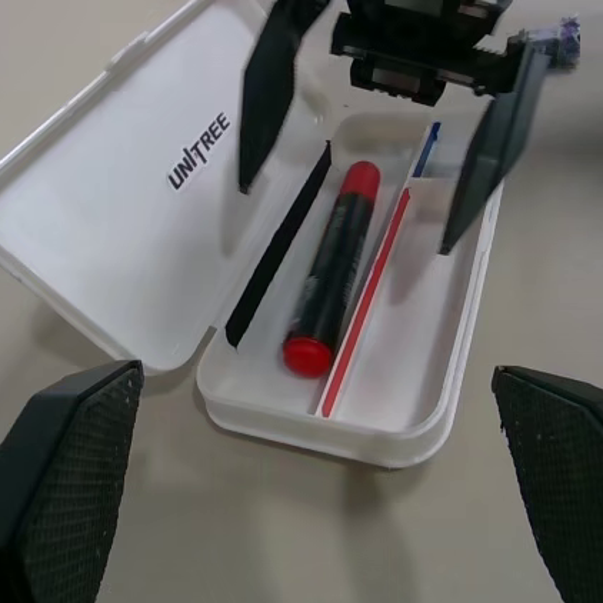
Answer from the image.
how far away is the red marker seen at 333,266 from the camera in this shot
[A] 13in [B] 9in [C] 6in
B
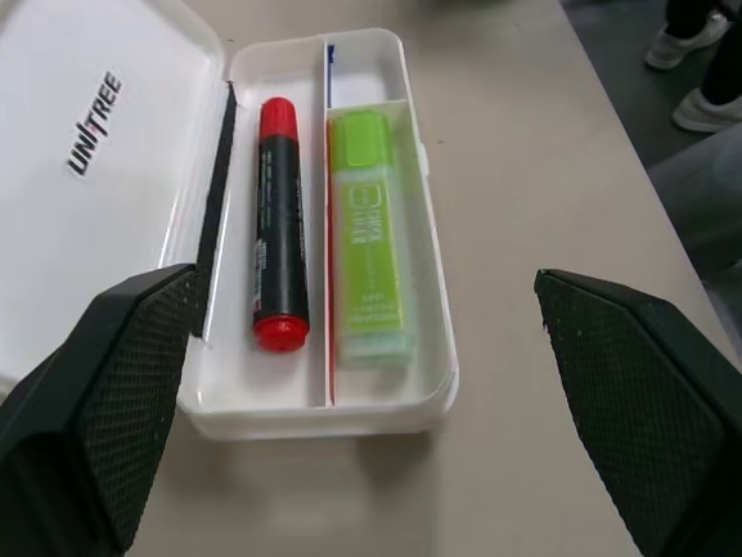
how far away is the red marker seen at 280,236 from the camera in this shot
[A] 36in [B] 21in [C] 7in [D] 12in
C
